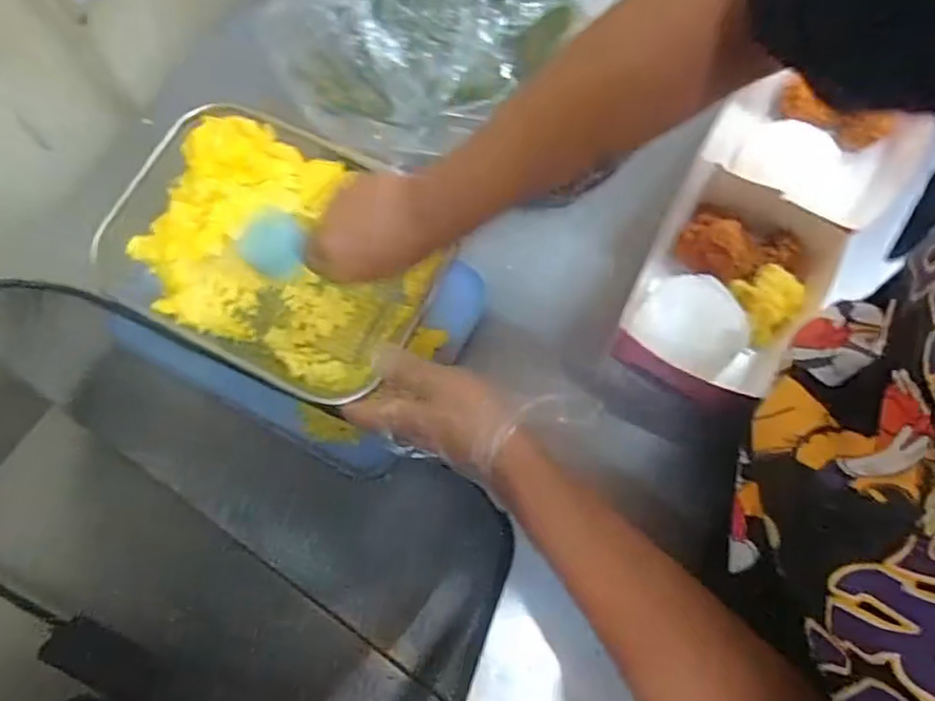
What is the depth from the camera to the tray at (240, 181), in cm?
57.4
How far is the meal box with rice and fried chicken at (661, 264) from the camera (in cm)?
56.1
